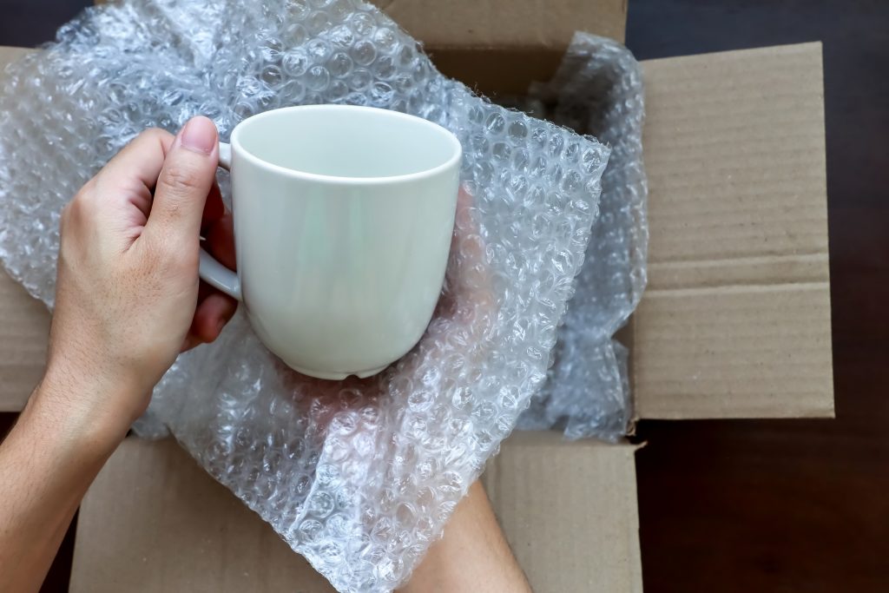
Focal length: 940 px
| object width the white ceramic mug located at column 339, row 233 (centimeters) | 9 |
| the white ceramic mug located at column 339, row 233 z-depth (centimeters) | 32 |
